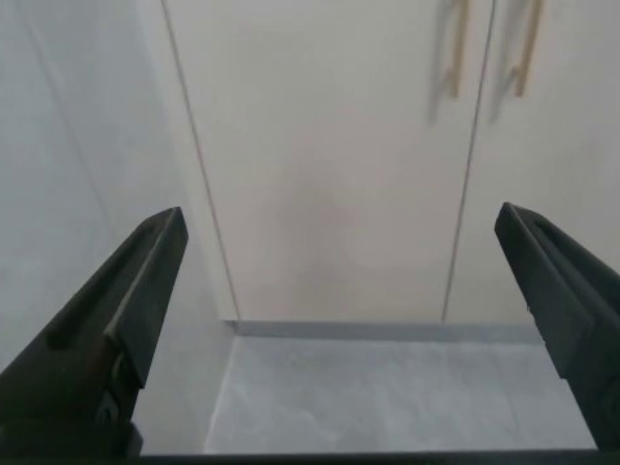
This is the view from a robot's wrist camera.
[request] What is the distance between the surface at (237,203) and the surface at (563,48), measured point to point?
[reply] roughly 49.7 centimetres
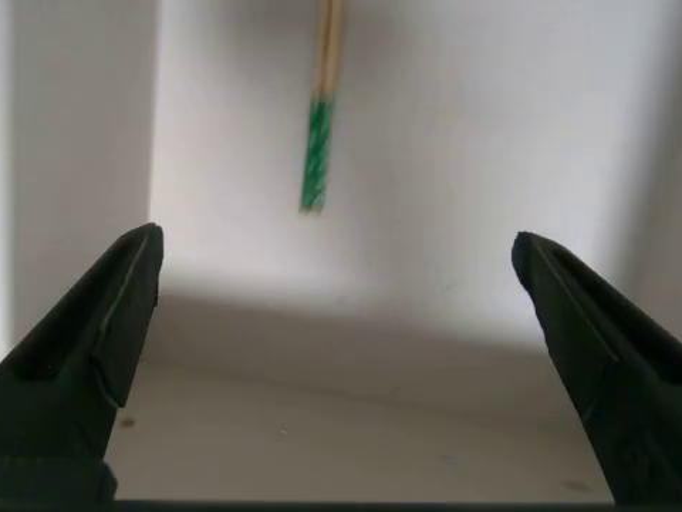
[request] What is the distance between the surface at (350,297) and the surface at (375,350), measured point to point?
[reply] roughly 4.2 centimetres
